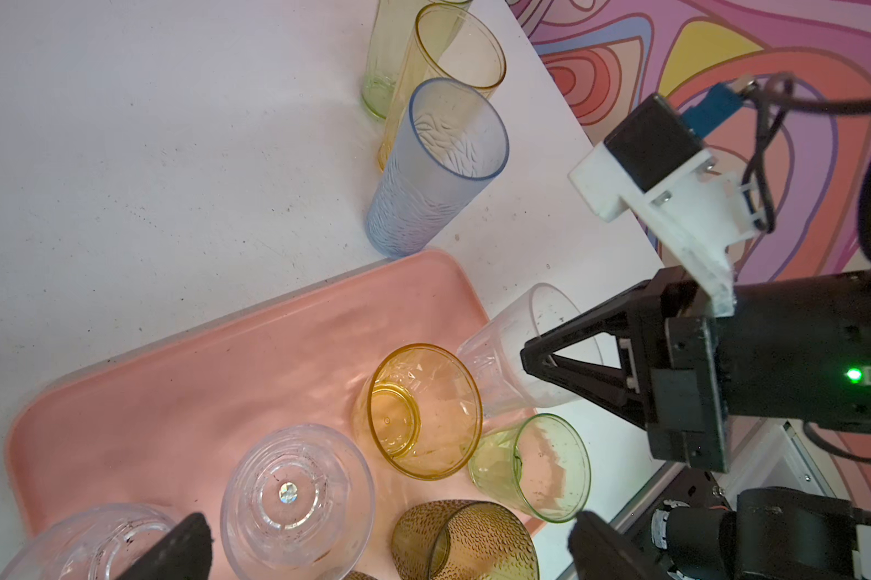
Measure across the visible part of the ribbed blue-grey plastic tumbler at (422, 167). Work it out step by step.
Real size ≈ 7.6 cm
Edges: (390, 156), (481, 190)
Apparent size = √((481 − 390)² + (190 − 156)²) = 97 px
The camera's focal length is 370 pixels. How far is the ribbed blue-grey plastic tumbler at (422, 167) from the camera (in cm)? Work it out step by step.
Depth = focal length × real size ÷ apparent size = 370 × 7.6 ÷ 97 = 29.0 cm
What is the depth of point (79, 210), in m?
0.295
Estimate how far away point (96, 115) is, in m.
0.323
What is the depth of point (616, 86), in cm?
56.7
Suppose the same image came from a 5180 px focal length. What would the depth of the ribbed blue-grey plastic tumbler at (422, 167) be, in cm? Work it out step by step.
Depth = focal length × real size ÷ apparent size = 5180 × 7.6 ÷ 97 = 405.9 cm
